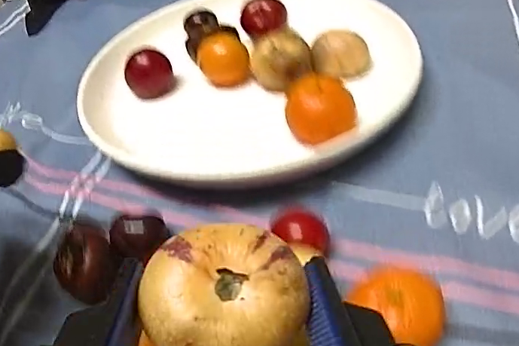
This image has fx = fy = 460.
To check whether a tray fits between them, you run a ruler from the smaller orange at pixel (222, 54) toward the large orange at pixel (410, 302). Which way in the picture does it point, right or left?
=> right
Which side of the photo, top or bottom, should a crop start from so that the large orange at pixel (410, 302) disappears before the smaller orange at pixel (222, 54)?
=> bottom
If the smaller orange at pixel (222, 54) rolls and bumps the large orange at pixel (410, 302), does the large orange at pixel (410, 302) get pushed left or right as the camera sees it?
=> right
To make the large orange at pixel (410, 302) as far from the camera as the smaller orange at pixel (222, 54), which way would the large orange at pixel (410, 302) need to move, away from the camera or toward the camera?
=> away from the camera
Would the large orange at pixel (410, 302) take up less of the picture if it were relocated to the smaller orange at pixel (222, 54)'s position?
=> yes
